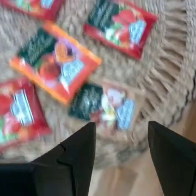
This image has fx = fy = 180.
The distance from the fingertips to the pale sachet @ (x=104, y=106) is 3in.
